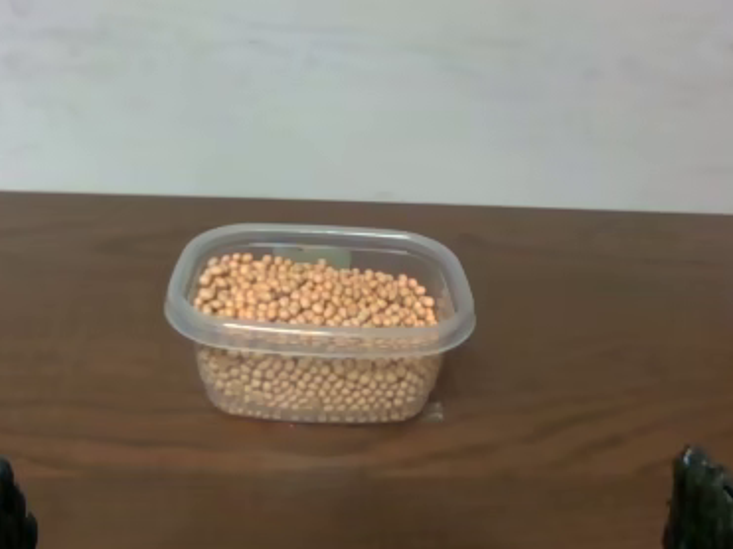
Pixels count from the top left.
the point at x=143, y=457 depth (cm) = 31.9
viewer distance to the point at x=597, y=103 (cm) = 61.4
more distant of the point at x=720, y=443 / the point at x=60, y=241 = point at x=60, y=241
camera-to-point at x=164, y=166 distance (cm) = 59.1
